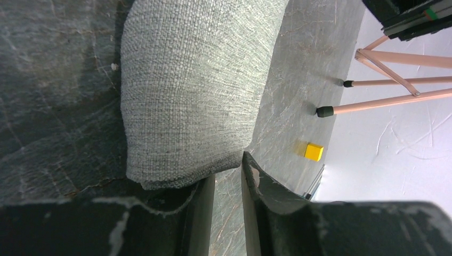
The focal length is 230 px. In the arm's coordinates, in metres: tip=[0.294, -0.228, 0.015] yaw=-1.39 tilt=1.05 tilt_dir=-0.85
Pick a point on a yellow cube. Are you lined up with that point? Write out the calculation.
Yellow cube: at (314, 149)
Where the gripper would land if lowered vertically: (213, 152)
Error right in the picture ≈ 0.288 m
Error up in the picture ≈ -0.130 m
Picture right, in the arm's axes = (cos(yaw), sin(yaw)) = (cos(-1.39), sin(-1.39)) = (0.180, -0.984)
Picture up, in the arm's axes = (-sin(yaw), cos(yaw)) = (0.984, 0.180)
Move = error right × picture right + error up × picture up = 0.288 × (0.180, -0.984) + (-0.130) × (0.984, 0.180) = (-0.076, -0.307) m
New position = tip + move = (0.294, -0.228) + (-0.076, -0.307) = (0.218, -0.535) m
Distance to move = √((-0.076)² + (-0.307)²) = 0.316 m
Lined up (within 0.02 m)? 0.316 ≥ 0.02, so no
